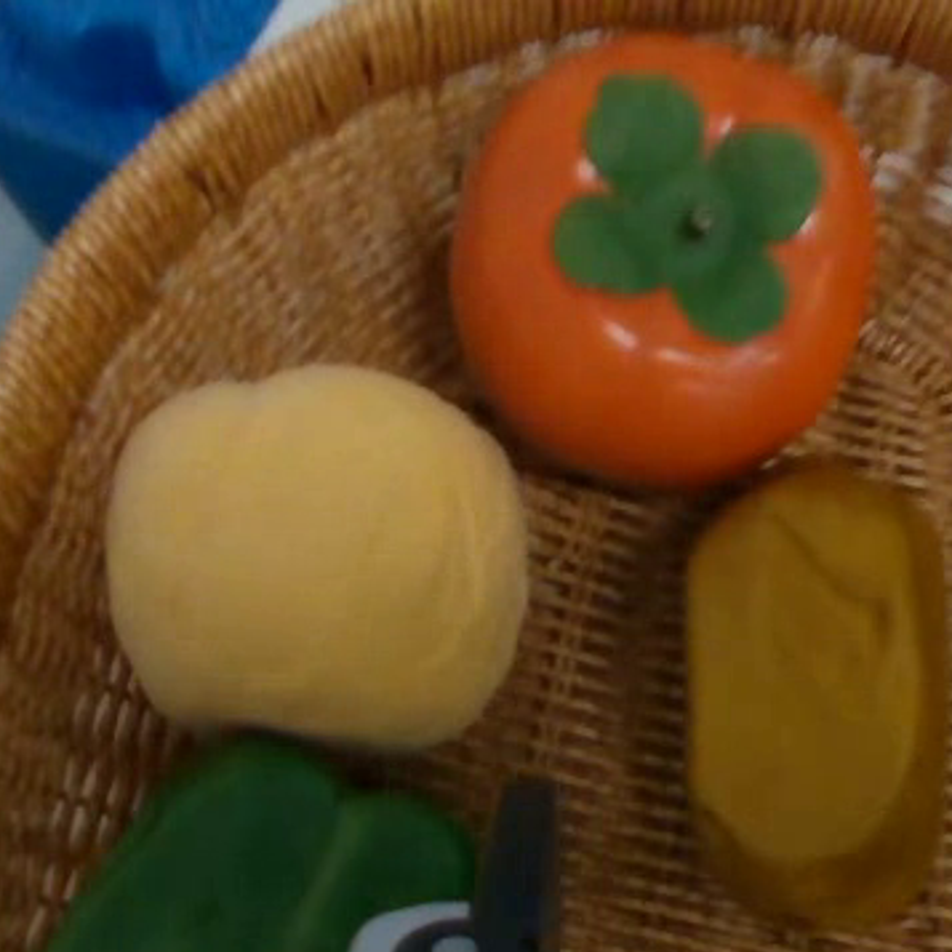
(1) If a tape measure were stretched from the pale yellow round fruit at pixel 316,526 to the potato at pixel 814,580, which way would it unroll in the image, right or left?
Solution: right
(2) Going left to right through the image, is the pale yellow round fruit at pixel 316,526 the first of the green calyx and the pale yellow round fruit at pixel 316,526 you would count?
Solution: yes
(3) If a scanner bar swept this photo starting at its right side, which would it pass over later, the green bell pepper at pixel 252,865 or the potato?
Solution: the green bell pepper
